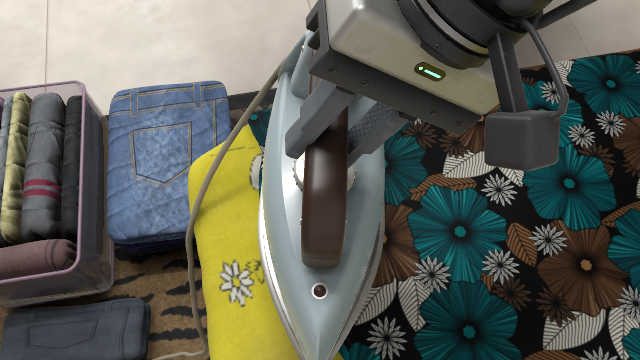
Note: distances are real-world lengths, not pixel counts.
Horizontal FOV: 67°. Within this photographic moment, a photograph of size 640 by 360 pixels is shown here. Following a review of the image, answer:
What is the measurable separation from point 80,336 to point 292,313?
0.560 meters

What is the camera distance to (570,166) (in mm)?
522

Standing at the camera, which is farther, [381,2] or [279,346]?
[279,346]

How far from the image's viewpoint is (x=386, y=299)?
0.457m

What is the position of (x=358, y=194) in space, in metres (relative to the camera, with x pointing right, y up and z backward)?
(0.030, -0.011, -0.379)

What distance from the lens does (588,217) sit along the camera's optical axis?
1.633ft

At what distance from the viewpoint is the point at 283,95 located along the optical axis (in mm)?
419

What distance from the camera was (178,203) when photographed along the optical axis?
80.1cm

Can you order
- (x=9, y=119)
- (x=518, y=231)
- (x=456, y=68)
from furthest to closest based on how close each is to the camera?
(x=9, y=119)
(x=518, y=231)
(x=456, y=68)

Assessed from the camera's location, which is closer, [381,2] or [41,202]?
[381,2]

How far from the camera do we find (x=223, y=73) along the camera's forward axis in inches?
41.53

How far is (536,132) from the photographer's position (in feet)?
0.659

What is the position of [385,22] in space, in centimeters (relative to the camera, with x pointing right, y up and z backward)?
(3.1, 7.5, -23.0)

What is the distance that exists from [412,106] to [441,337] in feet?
0.840

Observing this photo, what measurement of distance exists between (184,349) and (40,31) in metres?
0.794

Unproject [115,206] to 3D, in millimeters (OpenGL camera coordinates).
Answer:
(-338, -44, -797)

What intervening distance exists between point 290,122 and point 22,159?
0.600m

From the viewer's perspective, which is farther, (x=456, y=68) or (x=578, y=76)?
(x=578, y=76)

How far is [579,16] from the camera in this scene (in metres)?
1.151

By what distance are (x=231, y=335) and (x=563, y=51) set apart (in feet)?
3.341

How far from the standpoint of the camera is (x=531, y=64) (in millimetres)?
1086

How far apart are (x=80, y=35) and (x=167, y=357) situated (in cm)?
75.1

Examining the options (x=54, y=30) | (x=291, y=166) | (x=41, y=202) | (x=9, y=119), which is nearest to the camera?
(x=291, y=166)
